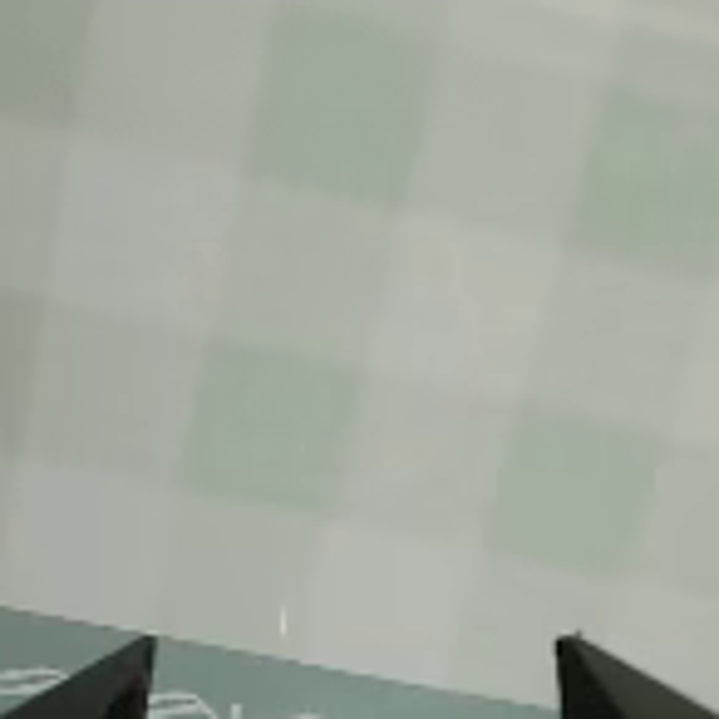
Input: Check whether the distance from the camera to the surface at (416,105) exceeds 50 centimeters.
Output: No
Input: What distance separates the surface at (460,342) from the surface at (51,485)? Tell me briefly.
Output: Somewhere around 11.5 centimeters.
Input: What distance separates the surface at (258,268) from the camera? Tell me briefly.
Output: Maybe 29.5 centimeters.
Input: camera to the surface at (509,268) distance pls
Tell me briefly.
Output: Estimated at 30.1 centimeters.
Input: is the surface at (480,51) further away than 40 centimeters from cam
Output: No
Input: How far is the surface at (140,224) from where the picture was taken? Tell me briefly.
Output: The depth is 29.0 centimeters.
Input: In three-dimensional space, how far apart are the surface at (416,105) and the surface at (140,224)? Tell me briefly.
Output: I'd say 7.6 centimeters.
